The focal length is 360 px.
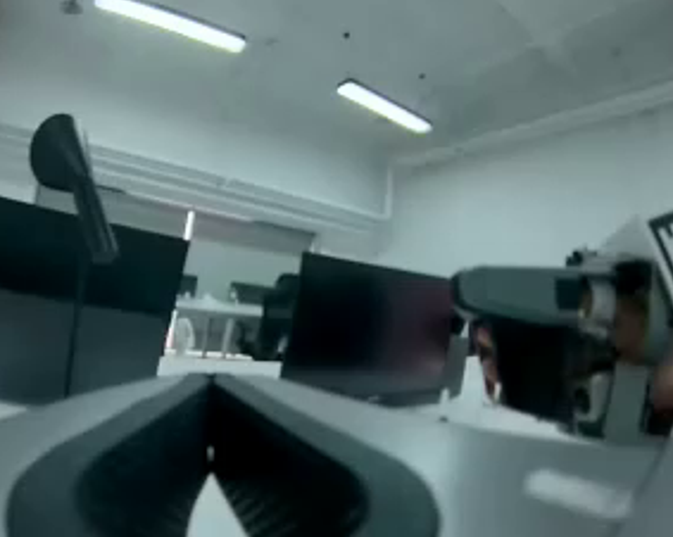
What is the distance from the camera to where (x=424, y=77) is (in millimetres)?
3803

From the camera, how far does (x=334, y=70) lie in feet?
11.850

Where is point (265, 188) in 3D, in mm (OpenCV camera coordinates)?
(-726, -840, 3702)

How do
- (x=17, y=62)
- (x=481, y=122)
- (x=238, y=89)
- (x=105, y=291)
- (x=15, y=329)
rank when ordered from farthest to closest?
(x=481, y=122) → (x=238, y=89) → (x=17, y=62) → (x=105, y=291) → (x=15, y=329)

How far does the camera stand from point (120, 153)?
9.005 feet

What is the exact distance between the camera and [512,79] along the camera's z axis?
12.438 ft

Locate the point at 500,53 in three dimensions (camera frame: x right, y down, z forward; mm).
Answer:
(1806, -2053, 3370)

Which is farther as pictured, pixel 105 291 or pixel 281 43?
pixel 281 43

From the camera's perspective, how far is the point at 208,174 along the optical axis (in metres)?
3.298

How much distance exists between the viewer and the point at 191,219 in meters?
3.846

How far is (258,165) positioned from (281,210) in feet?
2.037

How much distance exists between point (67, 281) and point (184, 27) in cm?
226.4

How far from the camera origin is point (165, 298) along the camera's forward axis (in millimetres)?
957

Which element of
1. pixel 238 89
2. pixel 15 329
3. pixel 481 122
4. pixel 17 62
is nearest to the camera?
pixel 15 329

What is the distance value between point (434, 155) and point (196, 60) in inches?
122.94

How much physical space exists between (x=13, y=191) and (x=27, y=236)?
2.977 m

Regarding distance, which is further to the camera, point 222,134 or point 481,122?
point 481,122

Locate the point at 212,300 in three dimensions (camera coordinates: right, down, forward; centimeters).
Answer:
(-130.4, 37.6, 375.3)

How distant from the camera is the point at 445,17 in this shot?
9.545ft

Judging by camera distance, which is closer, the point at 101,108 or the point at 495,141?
the point at 101,108

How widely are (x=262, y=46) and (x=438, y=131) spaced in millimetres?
2628

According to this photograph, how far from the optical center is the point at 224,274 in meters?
4.161

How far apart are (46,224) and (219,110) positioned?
3473 mm
